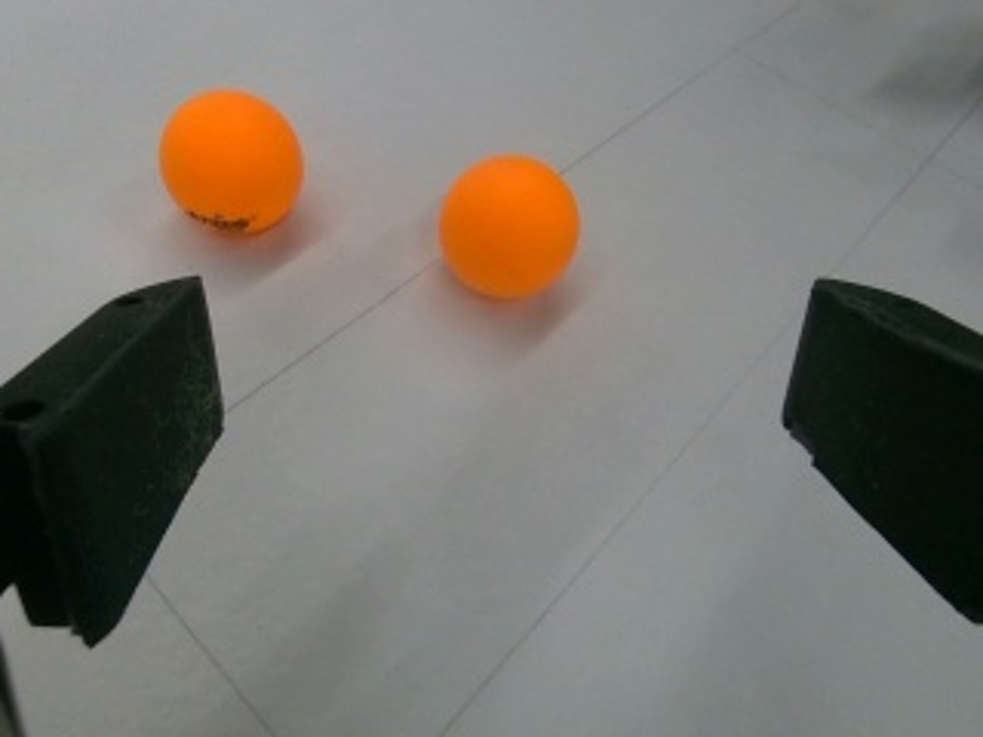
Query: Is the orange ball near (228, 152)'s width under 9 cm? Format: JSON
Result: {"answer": true}
